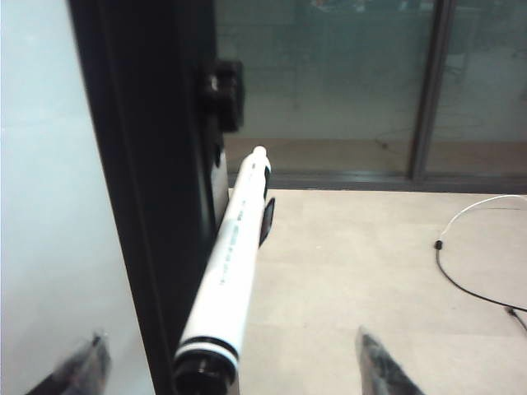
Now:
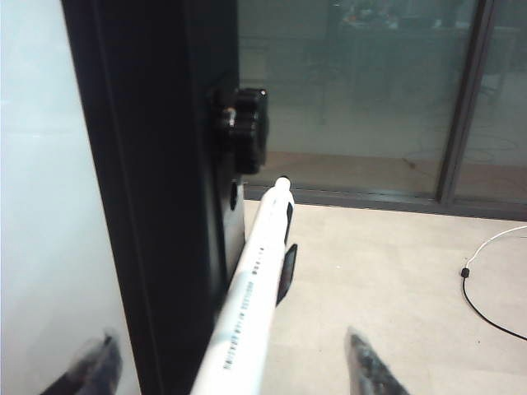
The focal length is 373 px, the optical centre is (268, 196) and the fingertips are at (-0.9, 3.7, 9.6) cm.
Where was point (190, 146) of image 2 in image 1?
[181, 107]
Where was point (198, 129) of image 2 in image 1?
[187, 93]
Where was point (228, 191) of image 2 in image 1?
[213, 151]
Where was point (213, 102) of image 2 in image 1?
[198, 69]
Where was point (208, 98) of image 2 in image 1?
[194, 66]
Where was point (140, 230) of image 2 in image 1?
[140, 184]
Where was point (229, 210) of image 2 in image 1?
[215, 167]
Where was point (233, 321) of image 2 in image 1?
[224, 254]
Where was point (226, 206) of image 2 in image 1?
[212, 163]
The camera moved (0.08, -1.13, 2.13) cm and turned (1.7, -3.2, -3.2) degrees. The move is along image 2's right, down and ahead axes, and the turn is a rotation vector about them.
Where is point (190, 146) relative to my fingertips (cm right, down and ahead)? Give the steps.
In image 1: (181, 107)
Lens distortion: small
Without the rotation = (181, 107) rotated by (-1.7, 3.2, 3.2) degrees = (208, 115)
Parallax in y = 115 − 146 = -31 px
Pixels from centre = 115 − 196 = -81 px
Depth = (focal length × move down − pixels from centre × move ahead) ÷ parallax = (373 × (-1.13) − (-81) × 2.13) ÷ (-31) = (-421.49 − (-172.53)) ÷ (-31) = -248.96 ÷ (-31) = 8.0 cm
Right of the camera = (x − centre x) × depth ÷ focal length = (190 − 268) × 8.0 ÷ 373 = -1.7 cm
Down from the camera = (y − centre y) × depth ÷ focal length = (146 − 196) × 8.0 ÷ 373 = -1.1 cm
From the fingertips = (right, down, depth) − fingertips = (-1.7, -1.1, 8.0) − (-0.9, 3.7, 9.6) = (-0.8, -4.8, -1.6) cm
Between the fingers? no
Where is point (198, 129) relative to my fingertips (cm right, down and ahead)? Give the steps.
In image 1: (187, 93)
Lens distortion: small
Without the rotation = (187, 93) rotated by (-1.7, 3.2, 3.2) degrees = (215, 102)
Parallax in y = 102 − 129 = -27 px
Pixels from centre = 102 − 196 = -94 px
Depth = (focal length × move down − pixels from centre × move ahead) ÷ parallax = (373 × (-1.13) − (-94) × 2.13) ÷ (-27) = (-421.49 − (-200.22)) ÷ (-27) = -221.27 ÷ (-27) = 8.2 cm
Right of the camera = (x − centre x) × depth ÷ focal length = (198 − 268) × 8.2 ÷ 373 = -1.5 cm
Down from the camera = (y − centre y) × depth ÷ focal length = (129 − 196) × 8.2 ÷ 373 = -1.5 cm
From the fingertips = (right, down, depth) − fingertips = (-1.5, -1.5, 8.2) − (-0.9, 3.7, 9.6) = (-0.6, -5.2, -1.4) cm
Between the fingers? no
